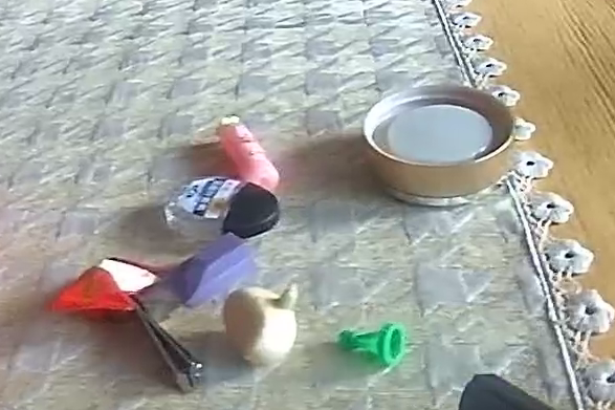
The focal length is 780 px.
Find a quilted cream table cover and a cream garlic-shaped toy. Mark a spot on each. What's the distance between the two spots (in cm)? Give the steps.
Quilted cream table cover: pixel (39, 111), depth ≈ 50.9 cm
Cream garlic-shaped toy: pixel (261, 323), depth ≈ 28.4 cm
Offset in the image plane ≈ 16.8 cm
Depth offset = 50.9 − 28.4 = 22.5 cm
Total distance = √(offset in the image plane² + depth offset²) = √(16.8² + 22.5²) = 28.1 cm
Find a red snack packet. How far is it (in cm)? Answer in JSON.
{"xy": [102, 289], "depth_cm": 32.2}
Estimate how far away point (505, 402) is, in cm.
10.4
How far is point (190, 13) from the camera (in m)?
0.59
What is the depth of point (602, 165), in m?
0.36
